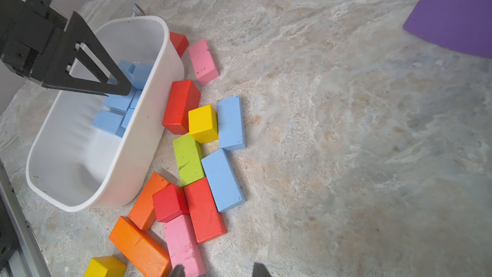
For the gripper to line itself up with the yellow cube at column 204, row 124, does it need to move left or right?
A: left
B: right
A
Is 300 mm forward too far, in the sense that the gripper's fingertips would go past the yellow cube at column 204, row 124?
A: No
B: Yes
B
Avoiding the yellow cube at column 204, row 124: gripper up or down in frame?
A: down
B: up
A
